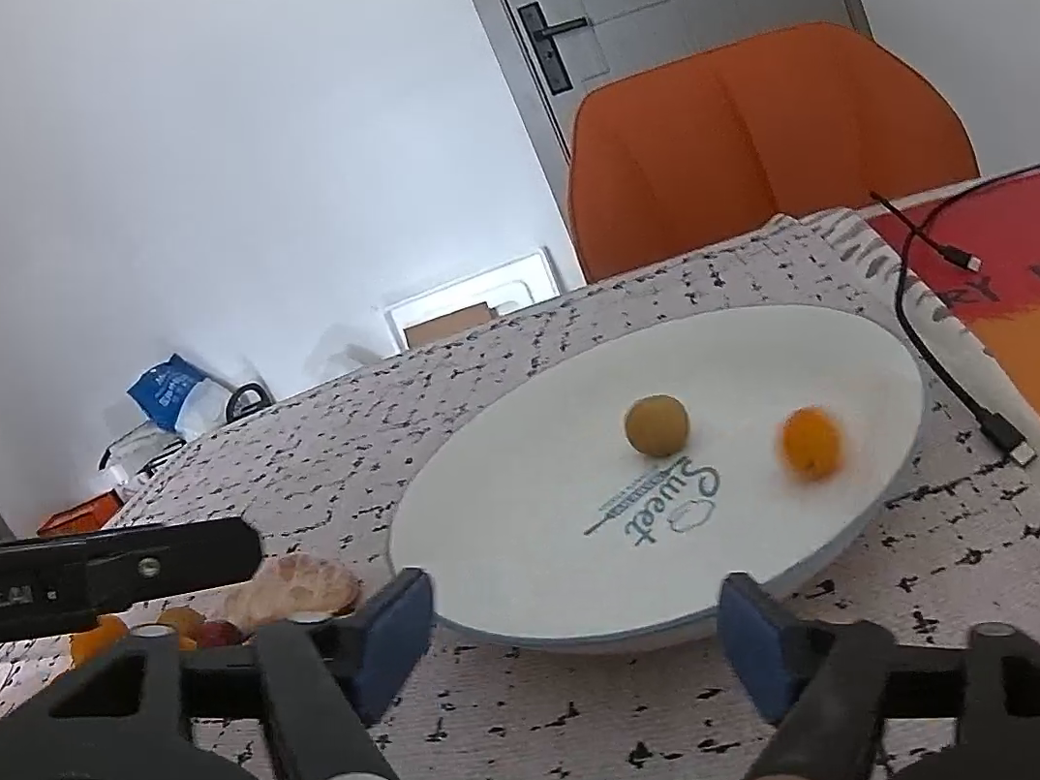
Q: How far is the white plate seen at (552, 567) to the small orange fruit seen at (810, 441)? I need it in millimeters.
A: Somewhere around 106 millimeters.
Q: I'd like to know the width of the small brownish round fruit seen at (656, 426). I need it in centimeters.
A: Probably around 2.8 centimeters.
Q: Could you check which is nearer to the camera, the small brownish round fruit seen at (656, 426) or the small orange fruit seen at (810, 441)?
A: I'd say the small orange fruit.
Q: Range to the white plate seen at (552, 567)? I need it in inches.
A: That's 10.6 inches.
